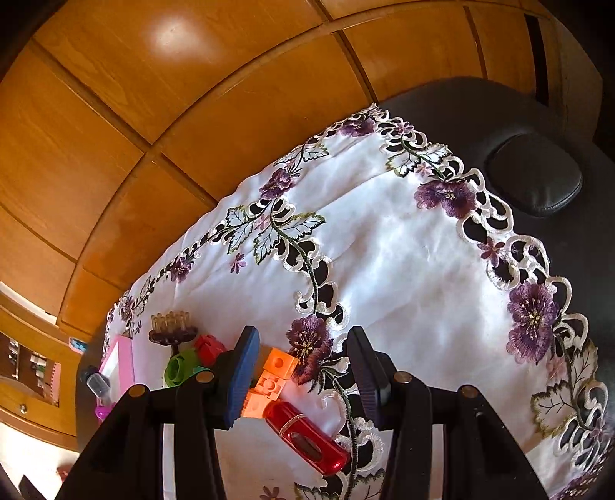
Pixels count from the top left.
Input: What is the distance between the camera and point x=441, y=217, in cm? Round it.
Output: 18 centimeters
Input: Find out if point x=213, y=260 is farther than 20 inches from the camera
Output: no
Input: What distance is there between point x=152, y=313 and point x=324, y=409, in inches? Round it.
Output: 13 inches
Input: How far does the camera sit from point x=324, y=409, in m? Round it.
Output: 0.16 meters
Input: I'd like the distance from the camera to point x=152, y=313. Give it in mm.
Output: 349 millimeters
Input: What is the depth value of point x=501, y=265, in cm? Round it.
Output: 14 centimeters
